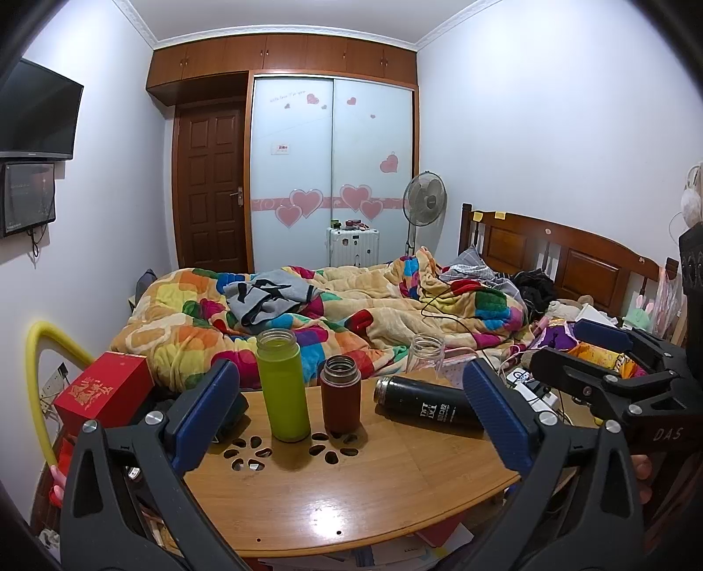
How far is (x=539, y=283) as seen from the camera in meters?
1.00

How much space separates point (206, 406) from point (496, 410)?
106 mm

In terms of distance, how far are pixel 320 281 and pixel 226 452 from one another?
1057 millimetres

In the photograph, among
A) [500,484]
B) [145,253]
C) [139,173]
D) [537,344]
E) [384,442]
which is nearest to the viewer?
[500,484]

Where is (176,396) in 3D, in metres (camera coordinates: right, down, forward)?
(-0.475, 0.307, 0.574)

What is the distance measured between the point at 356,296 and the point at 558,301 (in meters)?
0.91

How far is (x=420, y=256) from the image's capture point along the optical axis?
47.70 inches

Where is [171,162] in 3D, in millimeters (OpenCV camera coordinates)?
(-1938, -1310, 2212)

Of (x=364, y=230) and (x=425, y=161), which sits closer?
(x=364, y=230)

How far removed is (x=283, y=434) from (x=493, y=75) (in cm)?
209.8

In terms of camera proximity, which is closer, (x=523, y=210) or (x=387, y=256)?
(x=523, y=210)

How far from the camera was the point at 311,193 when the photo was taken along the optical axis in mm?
2235

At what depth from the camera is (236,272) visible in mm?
2802

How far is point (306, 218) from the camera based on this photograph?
2295 millimetres

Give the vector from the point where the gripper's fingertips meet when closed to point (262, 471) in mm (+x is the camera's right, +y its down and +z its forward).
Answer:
(-129, 236, 173)

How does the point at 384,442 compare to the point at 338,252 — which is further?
the point at 338,252

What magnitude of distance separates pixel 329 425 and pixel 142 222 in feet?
8.05

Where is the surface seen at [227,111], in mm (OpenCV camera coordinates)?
(-1320, -1834, 2215)

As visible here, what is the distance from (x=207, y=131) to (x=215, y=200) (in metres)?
0.79

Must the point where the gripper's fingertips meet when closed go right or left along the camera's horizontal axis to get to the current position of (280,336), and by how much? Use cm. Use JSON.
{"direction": "left", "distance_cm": 9.3}

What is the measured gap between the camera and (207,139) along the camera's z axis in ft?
7.42

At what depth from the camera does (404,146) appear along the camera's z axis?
228.1cm

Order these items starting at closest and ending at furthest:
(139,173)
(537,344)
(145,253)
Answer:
(537,344) < (139,173) < (145,253)

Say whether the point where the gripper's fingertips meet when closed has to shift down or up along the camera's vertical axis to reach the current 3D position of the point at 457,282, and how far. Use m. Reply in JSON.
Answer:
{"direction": "up", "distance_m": 0.040}

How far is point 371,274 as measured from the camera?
1.31 meters

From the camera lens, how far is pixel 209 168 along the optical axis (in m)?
2.38

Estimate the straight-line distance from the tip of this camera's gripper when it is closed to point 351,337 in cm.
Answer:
66.5
